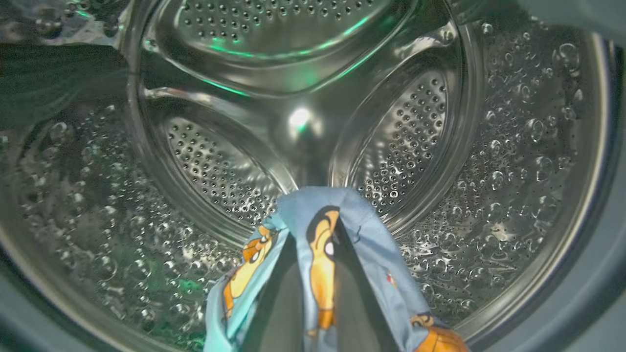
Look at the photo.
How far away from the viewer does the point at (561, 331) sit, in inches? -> 6.7 inches
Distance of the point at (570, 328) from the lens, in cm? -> 16.5 centimetres
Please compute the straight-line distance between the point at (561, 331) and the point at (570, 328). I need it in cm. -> 0.7 centimetres
